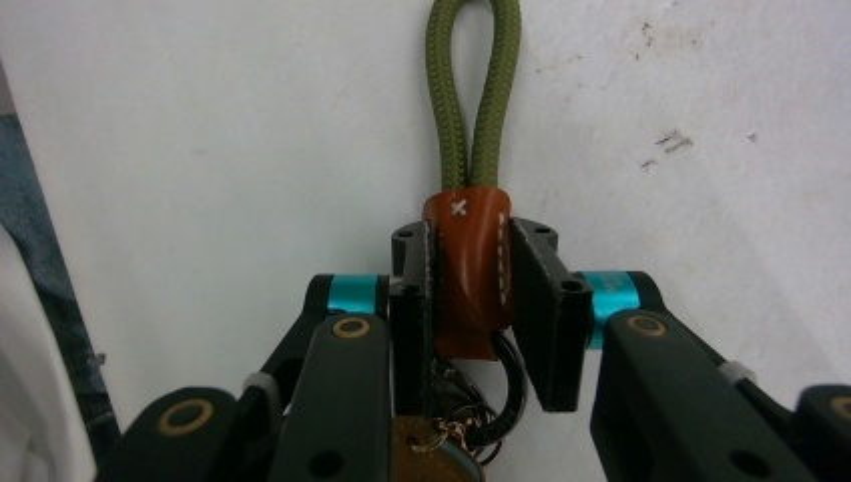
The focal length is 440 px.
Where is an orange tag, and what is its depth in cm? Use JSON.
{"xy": [468, 213], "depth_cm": 9.3}
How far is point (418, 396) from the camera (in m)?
0.078
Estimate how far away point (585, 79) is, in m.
0.122
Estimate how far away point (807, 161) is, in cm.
11.5
